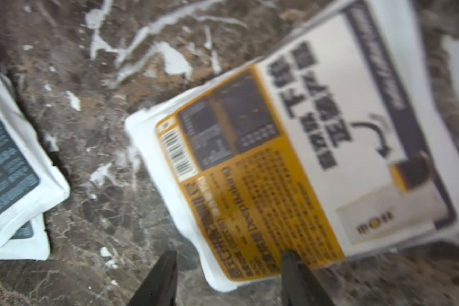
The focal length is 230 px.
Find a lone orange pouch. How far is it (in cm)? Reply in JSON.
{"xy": [293, 157], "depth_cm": 10.1}
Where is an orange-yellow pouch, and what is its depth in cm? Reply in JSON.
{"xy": [311, 138], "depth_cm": 9.8}
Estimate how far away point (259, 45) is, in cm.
10.2
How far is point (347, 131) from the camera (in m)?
0.09
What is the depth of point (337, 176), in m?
0.10
